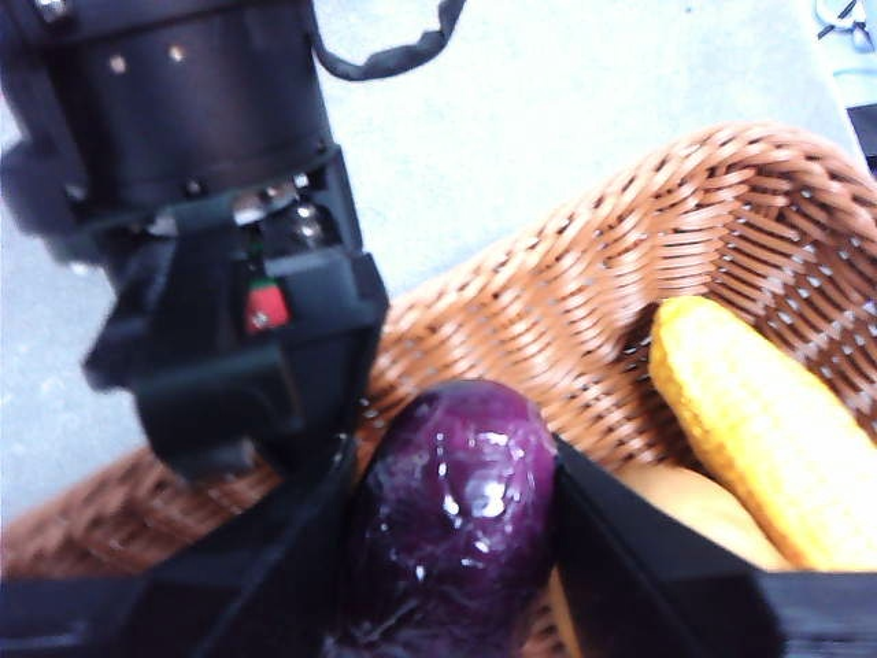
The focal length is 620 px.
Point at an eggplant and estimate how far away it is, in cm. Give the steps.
Location: (448, 551)
Endpoints: (352, 508), (553, 545)
Span in pixels = √((553 − 352)² + (545 − 508)²) = 204 px
Actual span ≈ 3.1 cm
Depth = focal length × actual span / span in pixels = 620 × 3.1 / 204 = 9.4 cm
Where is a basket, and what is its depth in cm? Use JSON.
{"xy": [747, 215], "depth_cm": 24.2}
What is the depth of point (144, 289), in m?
0.133
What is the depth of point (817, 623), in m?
0.054
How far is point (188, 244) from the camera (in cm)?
13.7
